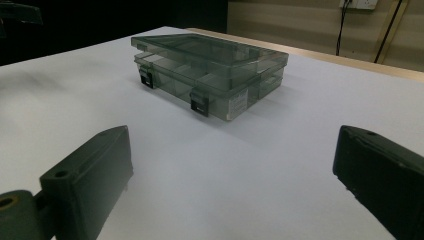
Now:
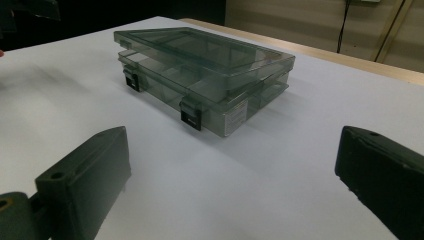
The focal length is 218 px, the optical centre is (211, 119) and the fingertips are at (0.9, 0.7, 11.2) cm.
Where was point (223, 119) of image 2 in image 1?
[227, 104]
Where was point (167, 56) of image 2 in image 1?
[179, 55]
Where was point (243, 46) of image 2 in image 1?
[243, 47]
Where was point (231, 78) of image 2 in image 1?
[233, 69]
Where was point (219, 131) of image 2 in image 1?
[224, 116]
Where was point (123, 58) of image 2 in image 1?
[139, 60]
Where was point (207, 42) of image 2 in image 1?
[211, 45]
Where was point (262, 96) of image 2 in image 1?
[260, 86]
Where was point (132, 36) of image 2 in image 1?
[148, 40]
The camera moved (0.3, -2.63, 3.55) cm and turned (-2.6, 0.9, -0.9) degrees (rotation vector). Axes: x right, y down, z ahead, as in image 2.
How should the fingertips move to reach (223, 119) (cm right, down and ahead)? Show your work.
Same point in image 1: (227, 104)
Lens distortion: small
Without the rotation = (227, 104) rotated by (2.6, -0.9, 0.9) degrees = (224, 94)
Shift in y = 94 - 119 = -25 px
Pixels from centre = 94 - 119 = -25 px
Depth = (focal length × move down - pixels from centre × move ahead) / shift = (218 × (-2.63) - (-25) × 3.55) / (-25) = (-573.34 - (-88.75)) / (-25) = -484.59 / (-25) = 19.4 cm
Right of the camera = (x - centre x) × depth / focal length = (223 - 211) × 19.4 / 218 = 1.1 cm
Down from the camera = (y - centre y) × depth / focal length = (119 - 119) × 19.4 / 218 = 0.0 cm
Offset = (right, down, depth) - fingertips = (1.1, 0.0, 19.4) - (0.9, 0.7, 11.2) = (0.2, -0.7, 8.2) cm
Between the fingers? no
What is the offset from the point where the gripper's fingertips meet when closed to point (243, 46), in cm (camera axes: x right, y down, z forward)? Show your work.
Same point in image 1: (243, 47)
Lens distortion: small
Without the rotation = (243, 47) rotated by (2.6, -0.9, 0.9) degrees = (241, 37)
Shift in y = 37 - 46 = -9 px, too small to triangulate
Estimated depth ≈ 30.5 cm
Right of the camera = (x - centre x) × depth / focal length = (243 - 211) × 30.5 / 218 = 4.5 cm
Down from the camera = (y - centre y) × depth / focal length = (46 - 119) × 30.5 / 218 = -10.2 cm
Offset = (right, down, depth) - fingertips = (4.5, -10.2, 30.5) - (0.9, 0.7, 11.2) = (3.6, -10.9, 19.3) cm
Between the fingers? no
